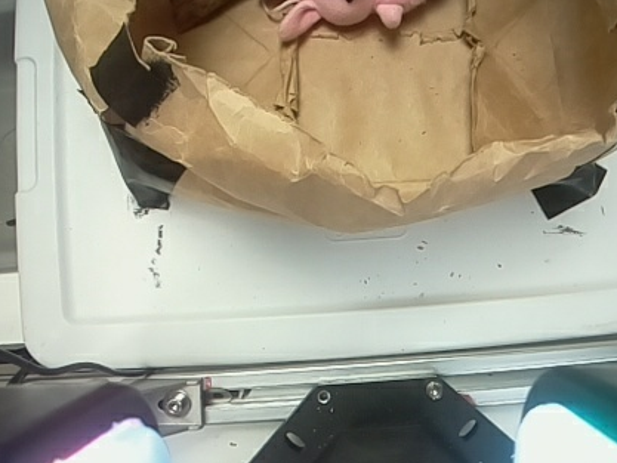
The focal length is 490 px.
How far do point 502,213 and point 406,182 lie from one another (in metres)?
0.058

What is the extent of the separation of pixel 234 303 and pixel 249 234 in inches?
1.61

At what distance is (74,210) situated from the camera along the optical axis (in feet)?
0.956

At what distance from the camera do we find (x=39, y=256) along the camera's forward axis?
0.947 feet

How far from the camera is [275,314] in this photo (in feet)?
0.917

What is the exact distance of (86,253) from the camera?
289 mm

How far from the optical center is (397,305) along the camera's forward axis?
27.6 centimetres

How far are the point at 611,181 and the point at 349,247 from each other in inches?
6.24

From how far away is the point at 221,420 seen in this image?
0.277 metres

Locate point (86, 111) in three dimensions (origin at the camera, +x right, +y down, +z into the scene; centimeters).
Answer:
(-13.4, -7.3, 29.5)

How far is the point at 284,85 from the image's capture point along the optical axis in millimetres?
285

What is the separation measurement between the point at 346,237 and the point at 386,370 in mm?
79

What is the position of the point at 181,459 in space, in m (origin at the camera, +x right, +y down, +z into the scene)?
(-0.074, 0.131, 0.276)

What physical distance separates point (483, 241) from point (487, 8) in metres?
0.137

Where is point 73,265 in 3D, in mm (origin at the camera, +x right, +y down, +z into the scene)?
(-139, 20, 289)

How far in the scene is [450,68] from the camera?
0.943 ft

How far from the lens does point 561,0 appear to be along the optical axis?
278 millimetres

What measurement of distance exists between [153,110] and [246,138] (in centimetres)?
3.9
